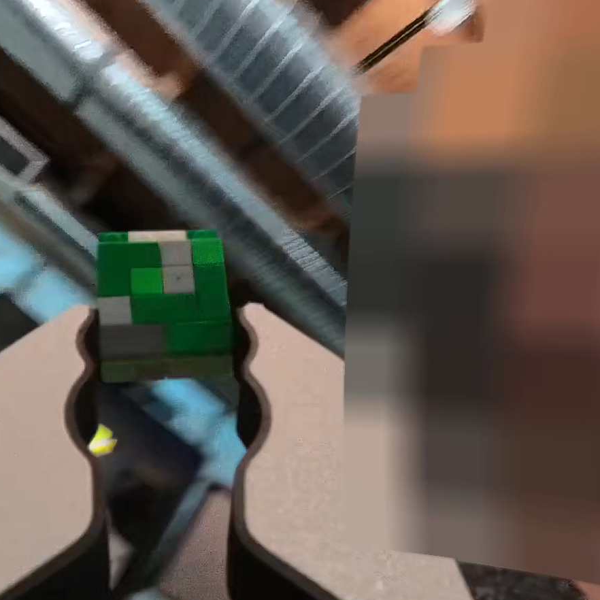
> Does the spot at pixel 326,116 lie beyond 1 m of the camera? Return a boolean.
true
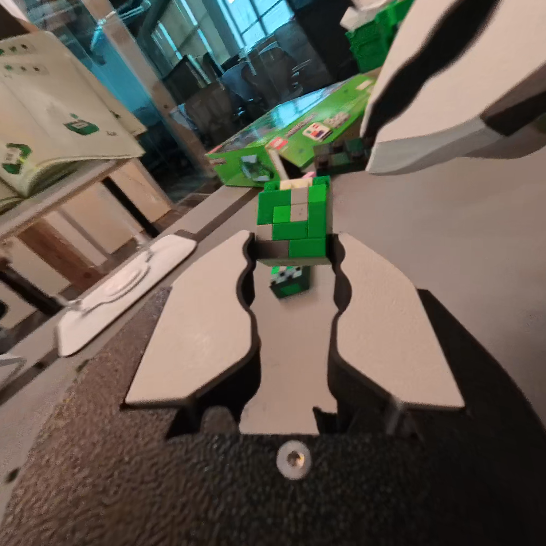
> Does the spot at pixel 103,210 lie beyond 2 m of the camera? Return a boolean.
true
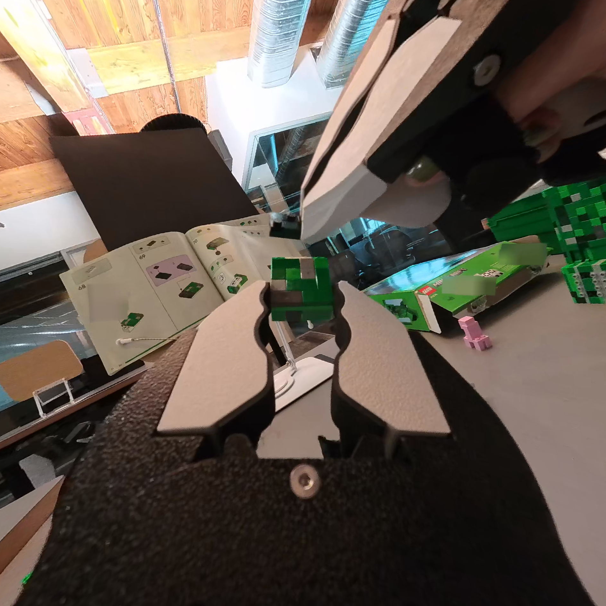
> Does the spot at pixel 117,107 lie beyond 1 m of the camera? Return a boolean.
true
